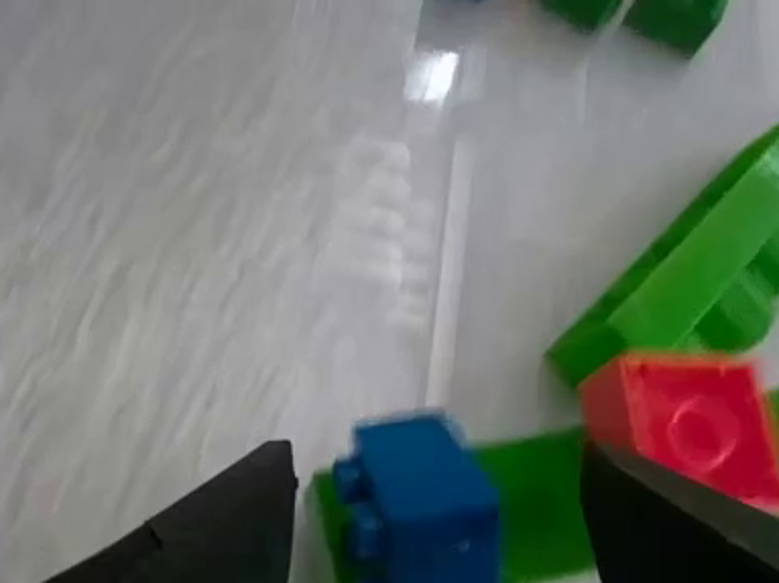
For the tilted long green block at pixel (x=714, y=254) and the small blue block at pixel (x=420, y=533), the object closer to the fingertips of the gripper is the small blue block.
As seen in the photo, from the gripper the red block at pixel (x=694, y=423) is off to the right.
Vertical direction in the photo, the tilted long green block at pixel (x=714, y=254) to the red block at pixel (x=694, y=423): down.
